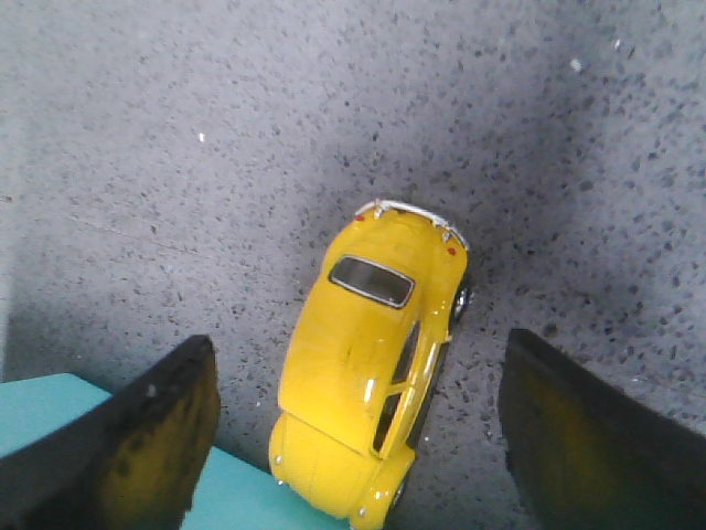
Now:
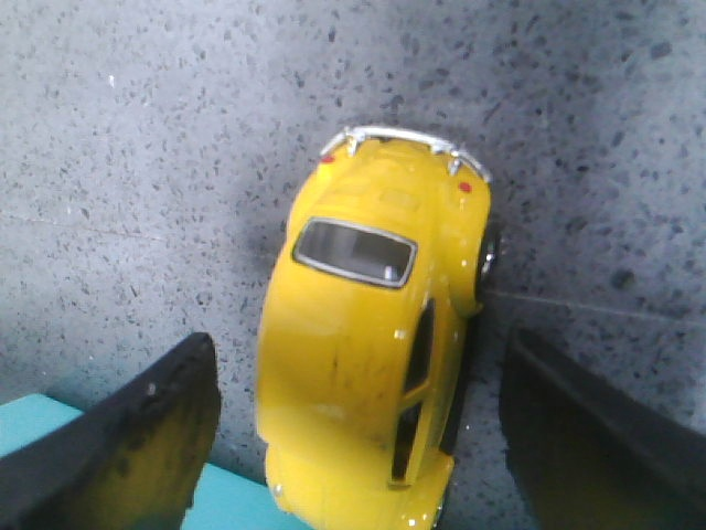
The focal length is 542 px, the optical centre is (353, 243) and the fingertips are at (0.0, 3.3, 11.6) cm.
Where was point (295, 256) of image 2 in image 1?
[330, 278]
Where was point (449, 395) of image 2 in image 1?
[419, 400]
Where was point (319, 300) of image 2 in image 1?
[343, 309]
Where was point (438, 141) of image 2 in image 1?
[437, 218]
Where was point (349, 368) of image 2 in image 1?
[357, 358]
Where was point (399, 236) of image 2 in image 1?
[404, 275]
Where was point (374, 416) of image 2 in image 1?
[369, 393]
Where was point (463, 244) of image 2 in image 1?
[445, 289]
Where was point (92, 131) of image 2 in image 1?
[175, 170]
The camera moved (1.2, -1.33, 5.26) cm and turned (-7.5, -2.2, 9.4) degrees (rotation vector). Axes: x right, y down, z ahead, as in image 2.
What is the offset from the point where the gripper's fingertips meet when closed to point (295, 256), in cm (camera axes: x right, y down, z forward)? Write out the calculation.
In image 1: (330, 278)
Lens distortion: small
Without the rotation = (330, 278) rotated by (7.5, 2.2, -9.4) degrees = (351, 209)
Shift in x = 351 - 295 = 56 px
Pixels from centre = 351 - 353 = -2 px
Depth = (focal length * move right - pixels from centre * move ahead) / shift = (542 * 1.2 - (-2) * 5.26) / 56 = (650.4 - (-10.52)) / 56 = 660.92 / 56 = 11.8 cm
Right of the camera = (x - centre x) * depth / focal length = (295 - 353) * 11.8 / 542 = -1.3 cm
Down from the camera = (y - centre y) * depth / focal length = (256 - 243) * 11.8 / 542 = 0.3 cm
Offset = (right, down, depth) - fingertips = (-1.3, 0.3, 11.8) - (0.0, 3.3, 11.6) = (-1.3, -3.0, 0.2) cm
If I closed now, would that point be between the fingertips? no
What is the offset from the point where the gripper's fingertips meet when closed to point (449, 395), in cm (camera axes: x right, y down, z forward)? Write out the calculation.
In image 1: (419, 400)
Lens distortion: small
Without the rotation = (419, 400) rotated by (7.5, 2.2, -9.4) degrees = (457, 312)
Shift in y = 312 - 395 = -83 px
Pixels from centre = 312 - 243 = 69 px
Depth = (focal length * move down - pixels from centre * move ahead) / shift = (542 * (-1.33) - 69 * 5.26) / (-83) = (-720.86 - 362.94) / (-83) = -1083.8 / (-83) = 13.1 cm
Right of the camera = (x - centre x) * depth / focal length = (449 - 353) * 13.1 / 542 = 2.3 cm
Down from the camera = (y - centre y) * depth / focal length = (395 - 243) * 13.1 / 542 = 3.7 cm
Offset = (right, down, depth) - fingertips = (2.3, 3.7, 13.1) - (0.0, 3.3, 11.6) = (2.3, 0.4, 1.5) cm
If I closed now, would that point be between the fingertips? maybe
